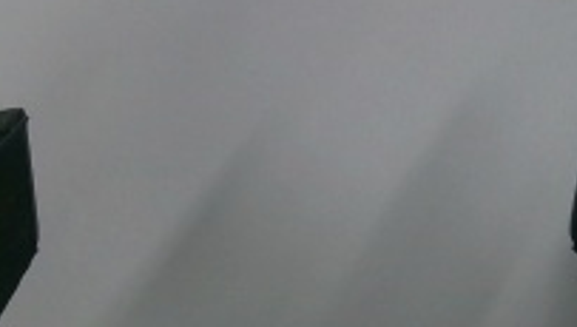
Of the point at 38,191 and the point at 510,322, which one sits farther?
the point at 38,191

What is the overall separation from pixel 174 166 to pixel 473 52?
0.230 ft

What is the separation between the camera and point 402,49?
0.455ft

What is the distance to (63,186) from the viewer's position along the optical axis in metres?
0.14

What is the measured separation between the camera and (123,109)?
0.14 meters

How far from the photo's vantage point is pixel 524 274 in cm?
12.1

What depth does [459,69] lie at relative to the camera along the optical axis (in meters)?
0.14

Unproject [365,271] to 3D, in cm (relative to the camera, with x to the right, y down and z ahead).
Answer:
(1.5, 2.1, 12.5)

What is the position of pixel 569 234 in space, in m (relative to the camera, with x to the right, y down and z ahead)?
(0.052, 0.013, 0.121)

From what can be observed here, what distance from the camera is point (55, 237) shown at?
13.6 cm

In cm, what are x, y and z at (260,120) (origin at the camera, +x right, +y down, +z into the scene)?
(-0.7, -1.0, 13.8)

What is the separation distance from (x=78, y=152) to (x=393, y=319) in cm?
7.9

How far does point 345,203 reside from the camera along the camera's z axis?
12.9 centimetres

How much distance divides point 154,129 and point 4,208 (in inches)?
2.36

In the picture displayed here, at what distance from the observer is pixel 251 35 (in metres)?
0.14

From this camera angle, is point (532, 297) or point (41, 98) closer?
point (532, 297)

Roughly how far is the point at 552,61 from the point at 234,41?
0.07 m

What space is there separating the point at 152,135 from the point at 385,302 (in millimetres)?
62

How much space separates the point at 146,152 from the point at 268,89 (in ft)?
0.10

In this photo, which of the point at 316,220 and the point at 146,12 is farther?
the point at 146,12

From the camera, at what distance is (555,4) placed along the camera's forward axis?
13.7 cm
